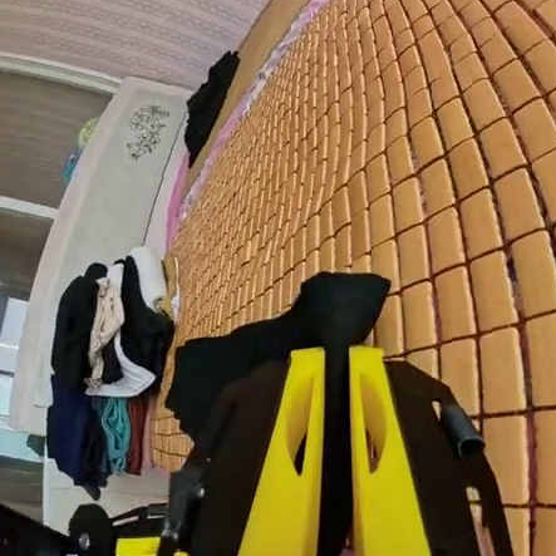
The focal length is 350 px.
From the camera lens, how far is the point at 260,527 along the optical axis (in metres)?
0.057

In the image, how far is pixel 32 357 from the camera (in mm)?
1274

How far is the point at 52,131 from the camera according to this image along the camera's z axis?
6.338 feet

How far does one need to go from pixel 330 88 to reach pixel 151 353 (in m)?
0.775

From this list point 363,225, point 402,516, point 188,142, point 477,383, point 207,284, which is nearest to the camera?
point 402,516

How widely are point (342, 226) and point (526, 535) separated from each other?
10.59 inches

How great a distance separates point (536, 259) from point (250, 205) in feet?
1.706

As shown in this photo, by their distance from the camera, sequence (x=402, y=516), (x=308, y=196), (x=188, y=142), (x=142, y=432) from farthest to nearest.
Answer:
(x=188, y=142)
(x=142, y=432)
(x=308, y=196)
(x=402, y=516)

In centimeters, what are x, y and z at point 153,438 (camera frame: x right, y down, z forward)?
(-39.5, 47.0, 97.8)

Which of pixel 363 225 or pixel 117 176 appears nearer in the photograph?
pixel 363 225

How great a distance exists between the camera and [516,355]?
137mm

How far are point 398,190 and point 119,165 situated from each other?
5.909 feet

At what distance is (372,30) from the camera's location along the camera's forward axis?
39.3 centimetres

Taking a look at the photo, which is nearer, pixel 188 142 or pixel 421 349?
pixel 421 349

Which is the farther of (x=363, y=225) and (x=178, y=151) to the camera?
(x=178, y=151)

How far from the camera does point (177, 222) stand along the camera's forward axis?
4.912 feet

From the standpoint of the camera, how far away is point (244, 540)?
0.054 metres

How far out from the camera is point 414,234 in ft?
0.737

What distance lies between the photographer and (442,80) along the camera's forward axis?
24.2cm

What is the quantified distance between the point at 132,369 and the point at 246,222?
55.6 centimetres

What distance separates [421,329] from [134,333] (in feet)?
2.850

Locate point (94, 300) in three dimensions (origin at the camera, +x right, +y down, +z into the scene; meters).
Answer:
(-0.493, 0.044, 0.894)

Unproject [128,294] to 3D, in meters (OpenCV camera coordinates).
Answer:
(-0.417, 0.034, 0.952)
